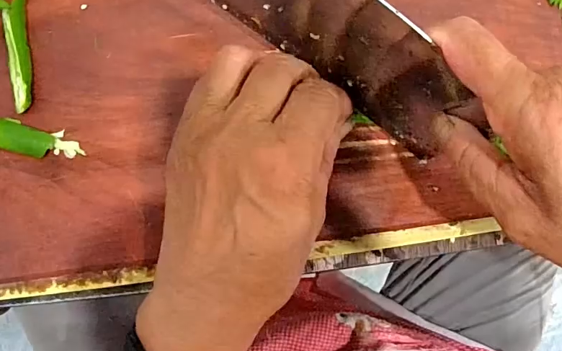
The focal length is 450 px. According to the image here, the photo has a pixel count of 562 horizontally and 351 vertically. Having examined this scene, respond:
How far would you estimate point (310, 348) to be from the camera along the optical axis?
13.21 inches

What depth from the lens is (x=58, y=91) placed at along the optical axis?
0.236m

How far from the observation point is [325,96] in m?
0.183

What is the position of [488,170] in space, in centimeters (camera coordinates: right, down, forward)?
(7.7, -0.3, 15.3)

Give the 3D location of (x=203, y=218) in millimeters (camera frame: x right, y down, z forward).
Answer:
(-31, 17, 177)

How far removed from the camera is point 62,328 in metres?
0.299

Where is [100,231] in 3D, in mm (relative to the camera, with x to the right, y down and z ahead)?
(-97, 27, 223)

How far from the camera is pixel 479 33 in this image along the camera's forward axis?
13.7 centimetres

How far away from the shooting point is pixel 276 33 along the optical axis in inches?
8.57

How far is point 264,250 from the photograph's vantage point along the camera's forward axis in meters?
0.173

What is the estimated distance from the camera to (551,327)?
3.296 feet

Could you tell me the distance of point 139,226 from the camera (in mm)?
225
